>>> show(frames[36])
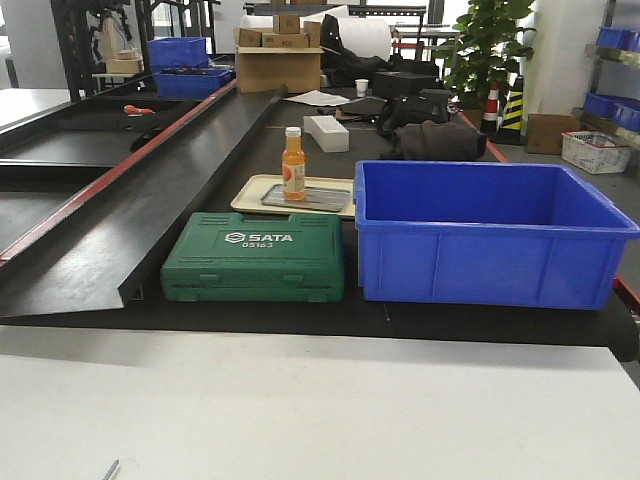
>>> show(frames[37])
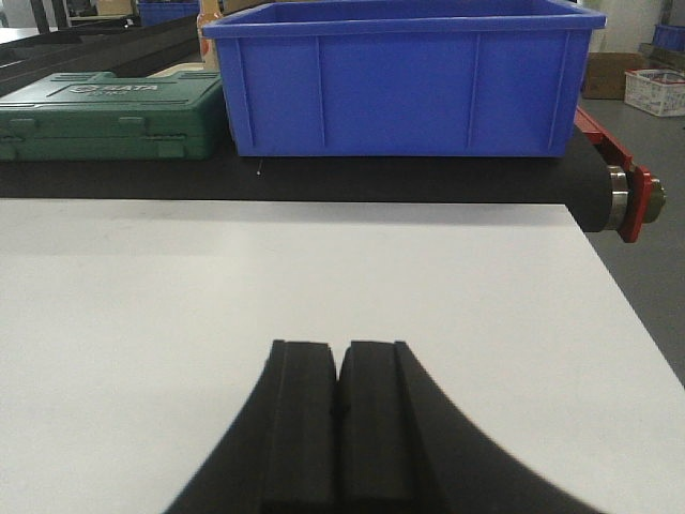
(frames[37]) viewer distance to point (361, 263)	550 millimetres
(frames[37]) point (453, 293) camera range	494 millimetres
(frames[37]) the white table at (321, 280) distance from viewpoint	524 millimetres
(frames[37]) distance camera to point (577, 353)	413 millimetres
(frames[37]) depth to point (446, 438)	80 millimetres
